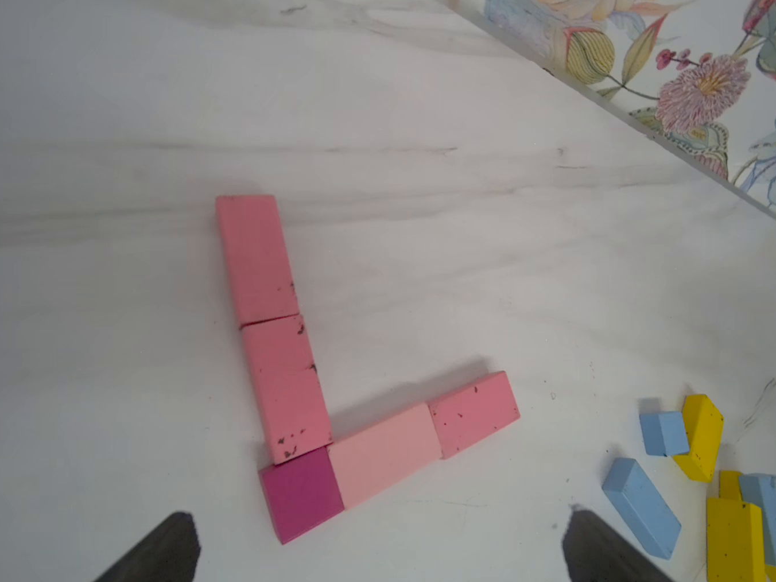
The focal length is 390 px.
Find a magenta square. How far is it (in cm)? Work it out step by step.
Pixel: (303, 493)
Edge pixels: (267, 505), (338, 485)
Size in the image = √((338 − 267)² + (505 − 485)²) = 74 px
Actual size ≈ 3.2 cm
Distance = focal length × actual size / size in the image = 390 × 3.2 / 74 = 16.9 cm
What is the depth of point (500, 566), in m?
0.223
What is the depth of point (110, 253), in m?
0.173
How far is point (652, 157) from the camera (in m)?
0.403
